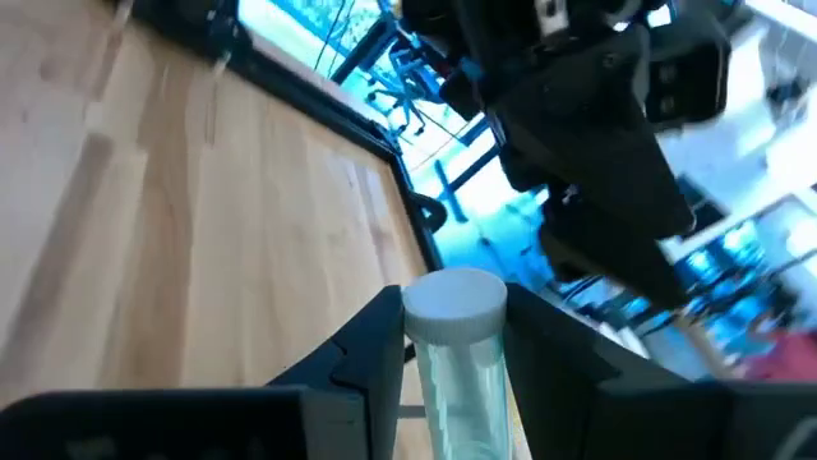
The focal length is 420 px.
camera depth of the white cap (millimeters): 97
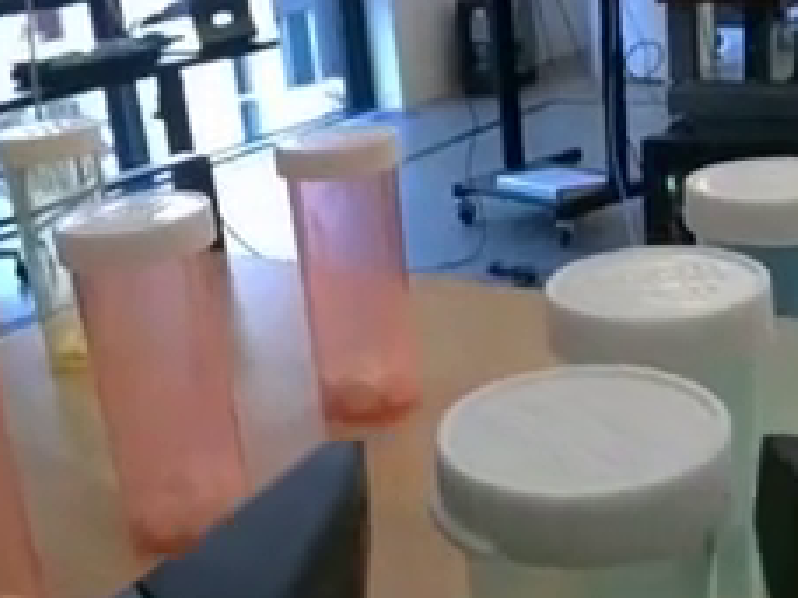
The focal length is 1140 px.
camera depth of the white cap at (586, 445) (millimeters): 101
